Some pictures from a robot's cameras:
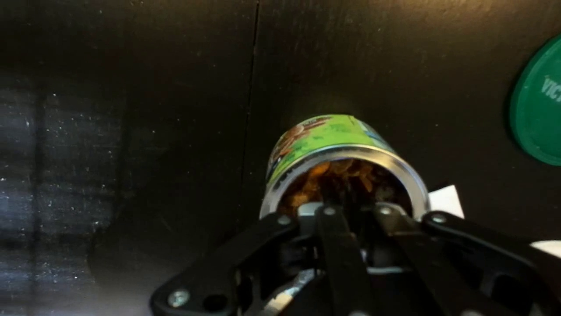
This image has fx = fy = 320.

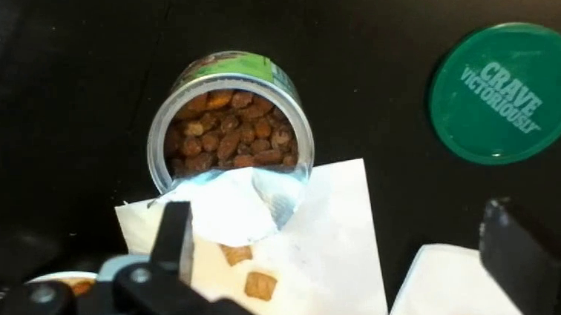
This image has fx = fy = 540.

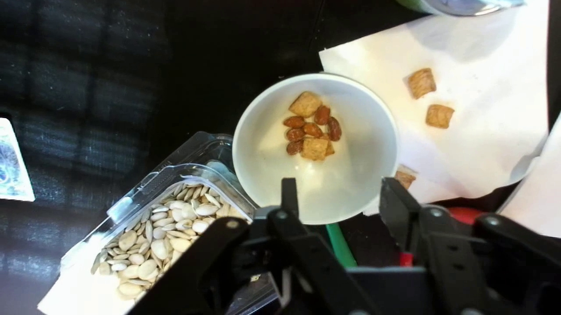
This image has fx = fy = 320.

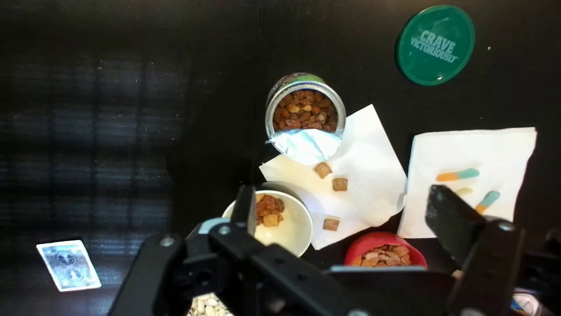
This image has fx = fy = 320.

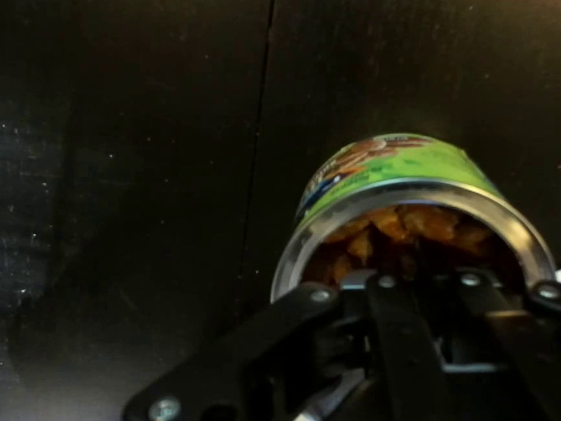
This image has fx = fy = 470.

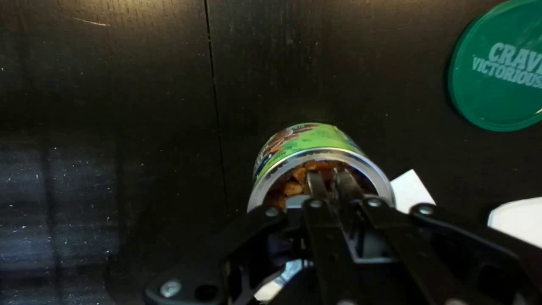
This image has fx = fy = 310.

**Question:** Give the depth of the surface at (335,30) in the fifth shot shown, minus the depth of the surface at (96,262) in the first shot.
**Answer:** -76 mm

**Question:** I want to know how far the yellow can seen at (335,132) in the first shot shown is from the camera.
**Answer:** 168 mm

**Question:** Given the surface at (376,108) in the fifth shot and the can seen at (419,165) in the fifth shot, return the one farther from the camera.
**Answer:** the surface at (376,108) in the fifth shot

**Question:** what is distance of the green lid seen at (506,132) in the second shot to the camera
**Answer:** 342 mm

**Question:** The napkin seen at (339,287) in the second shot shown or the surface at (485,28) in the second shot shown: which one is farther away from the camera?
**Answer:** the napkin seen at (339,287) in the second shot shown

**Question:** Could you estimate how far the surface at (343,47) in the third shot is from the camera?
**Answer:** 247 mm

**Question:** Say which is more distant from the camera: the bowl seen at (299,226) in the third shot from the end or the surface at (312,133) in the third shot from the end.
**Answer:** the bowl seen at (299,226) in the third shot from the end

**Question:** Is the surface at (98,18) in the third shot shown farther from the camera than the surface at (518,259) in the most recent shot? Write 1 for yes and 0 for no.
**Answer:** 1

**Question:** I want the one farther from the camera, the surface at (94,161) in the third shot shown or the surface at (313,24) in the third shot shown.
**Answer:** the surface at (94,161) in the third shot shown

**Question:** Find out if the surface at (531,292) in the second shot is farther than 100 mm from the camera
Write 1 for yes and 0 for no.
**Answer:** 1

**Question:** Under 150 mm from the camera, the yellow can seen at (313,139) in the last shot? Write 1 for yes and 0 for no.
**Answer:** 0

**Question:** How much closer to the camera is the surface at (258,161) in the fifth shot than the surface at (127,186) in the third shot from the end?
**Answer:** 232 mm

